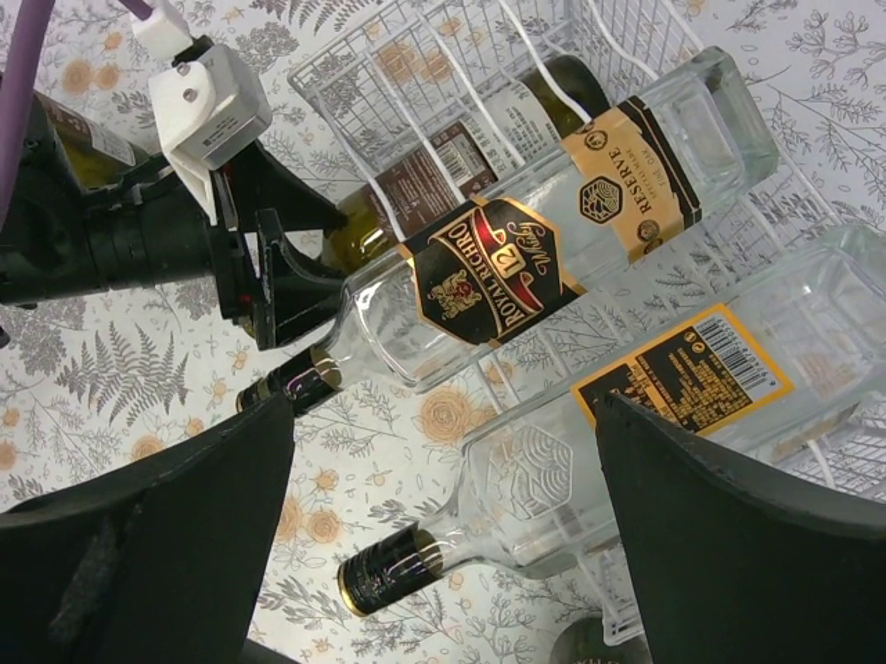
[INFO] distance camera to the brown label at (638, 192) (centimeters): 23
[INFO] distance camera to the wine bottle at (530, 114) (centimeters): 33
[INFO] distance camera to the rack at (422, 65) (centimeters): 48
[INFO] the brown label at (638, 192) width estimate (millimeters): 45
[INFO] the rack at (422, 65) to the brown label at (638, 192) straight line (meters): 0.32
